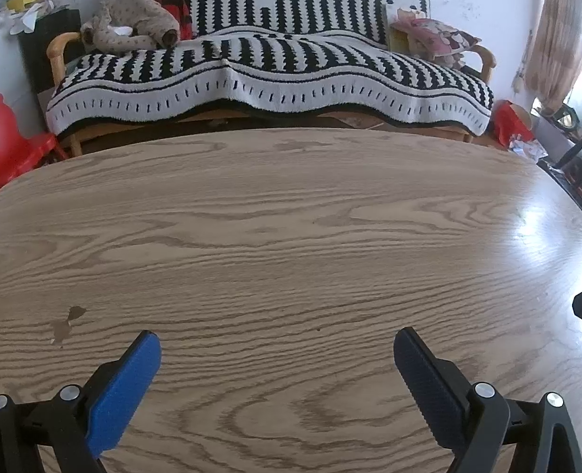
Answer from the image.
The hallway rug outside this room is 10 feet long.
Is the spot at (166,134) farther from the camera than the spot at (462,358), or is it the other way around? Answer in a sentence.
I'd go with the spot at (166,134).
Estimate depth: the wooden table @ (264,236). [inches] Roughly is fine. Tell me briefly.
10 inches or so.
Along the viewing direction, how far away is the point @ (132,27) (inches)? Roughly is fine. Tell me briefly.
Maybe 30 inches.
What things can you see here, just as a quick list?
Wooden table, gripper fingers, covered seat, plush-looking item, patterned cushion-like item, red objects, curtain
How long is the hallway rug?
The hallway rug is 10 feet long.
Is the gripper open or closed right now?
The gripper is open, with a wide gap between its two fingers.
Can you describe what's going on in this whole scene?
A gripper with two dark fingers reaches in from the bottom over a bare wood-grain surface. Behind it is a seat draped in a black and white patterned cover, with a plush-looking item at its left end and a patterned cushion-like item at its right. Some red objects sit off to the sides.
